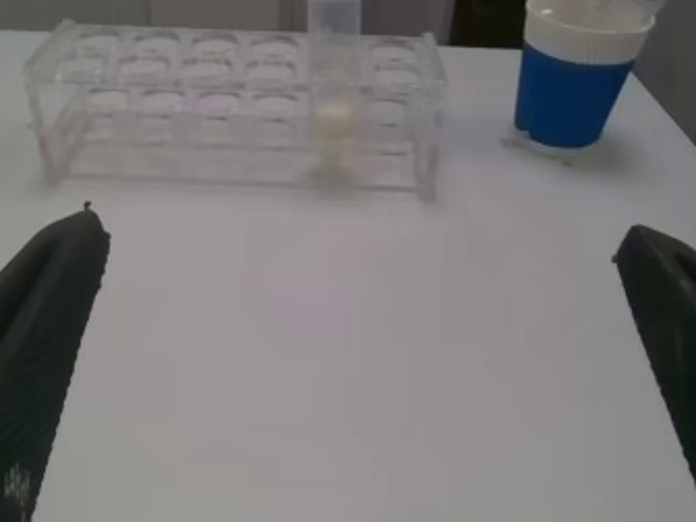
- Can you tell me which is farther away, pixel (402, 477) or pixel (601, 268)?
- pixel (601, 268)
- Judging from the image, how far is pixel (601, 268) from pixel (496, 313)?
- 3.0 inches
- Checking: how far is pixel (496, 313) from my camera right now?
- 13.5 inches
- am i right that pixel (152, 506) is further from camera than pixel (409, 131)
(Y/N)
- N
- Would you say pixel (146, 442) lies more than 6 inches from where the camera is? (Y/N)
- Y
- what depth is pixel (595, 465) at
- 10.9 inches
- What's the as-the-crow-flies distance from pixel (595, 465) to pixel (402, 477)?
- 3.1 inches
